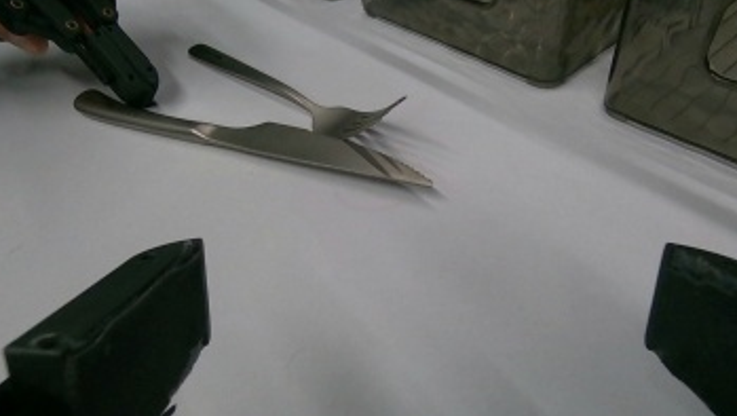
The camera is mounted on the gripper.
For the surface at x=222, y=89 and the surface at x=379, y=172, which is farther from the camera?
surface at x=222, y=89
How far back from the lens is the surface at x=100, y=275 in inches? Round it. Just the number.
7
I'm trying to tell which is farther from the camera, the surface at x=178, y=134 or the surface at x=372, y=351.
surface at x=178, y=134
how far away is the surface at x=17, y=93 from the camera in this shot
[inches] Round it. Just the number.
12
